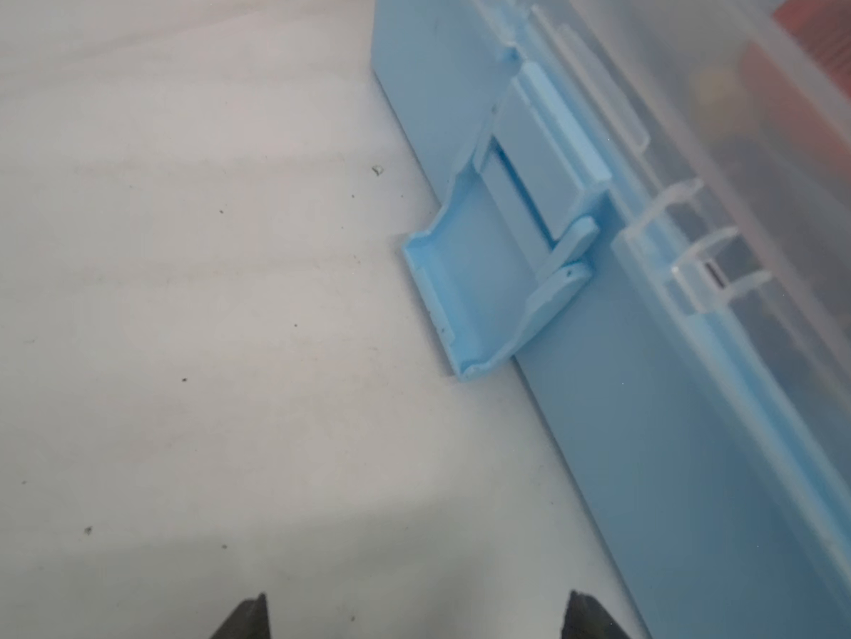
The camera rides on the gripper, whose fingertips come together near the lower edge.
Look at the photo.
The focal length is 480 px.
Question: Using the camera on my hand, how far up or down is the light-blue box @ (668, 502) from where I point (inches)?
Answer: 0.5 up

Question: Where does the light-blue box @ (668, 502) sit laterally compared with the fingertips (inches)?
Answer: 2.2 to the right

Question: how far in front of the tool tip is the light-blue box @ (668, 502), along the approach
(Unit: inches) Digits only.
Answer: 0.8

